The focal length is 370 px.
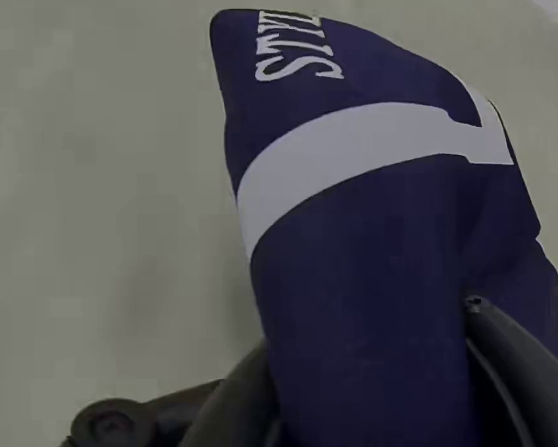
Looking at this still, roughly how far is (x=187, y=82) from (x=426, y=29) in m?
0.338

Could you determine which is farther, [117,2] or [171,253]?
[117,2]

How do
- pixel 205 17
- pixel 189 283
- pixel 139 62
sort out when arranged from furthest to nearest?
pixel 205 17 > pixel 139 62 > pixel 189 283

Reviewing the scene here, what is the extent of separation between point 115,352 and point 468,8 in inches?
27.12

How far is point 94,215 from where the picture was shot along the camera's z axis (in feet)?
0.662

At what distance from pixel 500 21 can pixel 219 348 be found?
73.7 centimetres

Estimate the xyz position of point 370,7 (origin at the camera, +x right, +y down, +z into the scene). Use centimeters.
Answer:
(9.9, -25.8, 37.6)

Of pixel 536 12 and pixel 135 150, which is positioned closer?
pixel 135 150

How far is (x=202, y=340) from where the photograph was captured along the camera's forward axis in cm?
19.8

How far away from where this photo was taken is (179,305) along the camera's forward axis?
0.661 ft

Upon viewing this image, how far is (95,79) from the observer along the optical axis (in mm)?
227

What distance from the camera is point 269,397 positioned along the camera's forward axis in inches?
3.04

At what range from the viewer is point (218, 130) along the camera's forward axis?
0.817 feet

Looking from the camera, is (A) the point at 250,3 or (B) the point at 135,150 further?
(A) the point at 250,3

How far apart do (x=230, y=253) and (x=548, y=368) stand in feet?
0.597

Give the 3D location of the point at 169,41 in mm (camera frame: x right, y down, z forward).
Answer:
(-94, -132, 258)

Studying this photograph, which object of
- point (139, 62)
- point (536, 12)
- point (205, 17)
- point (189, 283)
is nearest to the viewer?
point (189, 283)

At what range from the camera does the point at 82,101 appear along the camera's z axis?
8.63 inches

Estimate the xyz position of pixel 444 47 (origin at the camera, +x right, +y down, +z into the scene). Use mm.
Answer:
(210, -231, 404)

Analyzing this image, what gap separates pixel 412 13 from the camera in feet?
1.349

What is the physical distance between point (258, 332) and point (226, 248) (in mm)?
51

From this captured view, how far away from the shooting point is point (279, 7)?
316 millimetres

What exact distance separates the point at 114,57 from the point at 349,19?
25.1 centimetres
